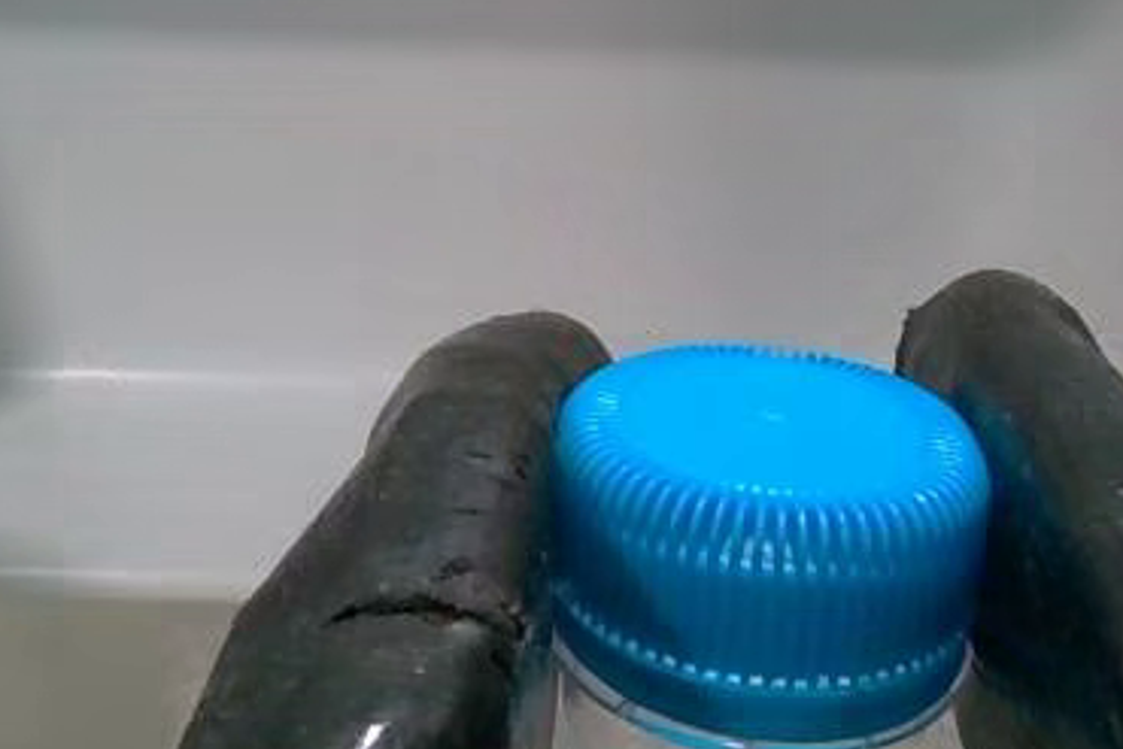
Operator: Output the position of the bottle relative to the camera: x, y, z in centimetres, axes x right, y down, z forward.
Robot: (0.4, 1.9, 6.9)
